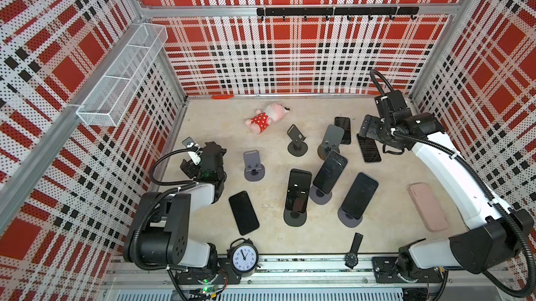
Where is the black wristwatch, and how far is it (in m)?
(351, 260), 0.765 m
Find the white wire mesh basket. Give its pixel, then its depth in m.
(105, 107), 0.687 m
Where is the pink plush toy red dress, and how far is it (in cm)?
(275, 112), 108.1 cm
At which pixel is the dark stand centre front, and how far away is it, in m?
(292, 218), 0.854 m
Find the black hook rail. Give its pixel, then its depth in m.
(305, 12), 0.901 m
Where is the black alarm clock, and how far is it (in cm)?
(243, 253), 75.3 cm
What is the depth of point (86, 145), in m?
0.68
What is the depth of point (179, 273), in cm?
74.6
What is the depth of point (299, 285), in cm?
73.3
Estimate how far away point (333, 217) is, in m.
0.86
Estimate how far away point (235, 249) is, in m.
0.75
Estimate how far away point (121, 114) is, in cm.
67.6
